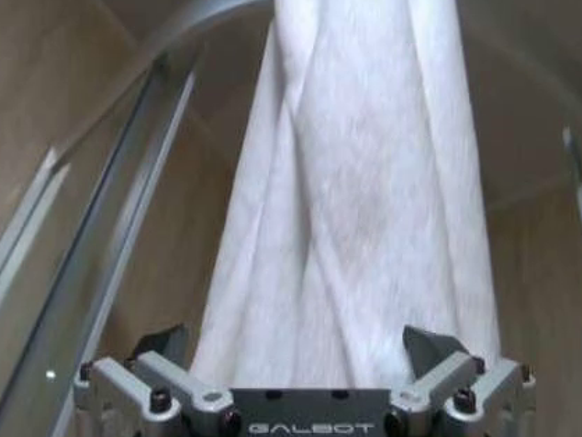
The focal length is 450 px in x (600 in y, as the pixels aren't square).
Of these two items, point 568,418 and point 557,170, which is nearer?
point 568,418

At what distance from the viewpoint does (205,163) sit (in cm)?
121.4

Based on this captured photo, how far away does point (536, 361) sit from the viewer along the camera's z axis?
0.99 metres

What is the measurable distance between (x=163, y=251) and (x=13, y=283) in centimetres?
34.7

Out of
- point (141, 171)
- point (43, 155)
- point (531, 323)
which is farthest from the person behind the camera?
point (531, 323)

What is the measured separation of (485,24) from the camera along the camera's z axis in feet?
1.67

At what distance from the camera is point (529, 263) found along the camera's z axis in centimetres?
109.6

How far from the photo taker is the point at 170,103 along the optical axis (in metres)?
0.63

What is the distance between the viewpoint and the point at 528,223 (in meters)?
1.14

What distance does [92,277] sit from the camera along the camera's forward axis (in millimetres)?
473

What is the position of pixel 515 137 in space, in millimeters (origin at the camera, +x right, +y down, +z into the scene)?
(522, -143, 1058)

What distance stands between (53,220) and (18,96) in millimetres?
202

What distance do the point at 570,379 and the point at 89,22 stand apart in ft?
3.91

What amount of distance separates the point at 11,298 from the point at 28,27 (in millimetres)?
435

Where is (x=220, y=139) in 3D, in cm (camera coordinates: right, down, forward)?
(-19.5, -16.3, 122.8)

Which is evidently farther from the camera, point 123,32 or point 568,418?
point 123,32

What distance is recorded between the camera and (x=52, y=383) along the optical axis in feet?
1.35

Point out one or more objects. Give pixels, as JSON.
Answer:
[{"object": "towel", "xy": [359, 155]}]
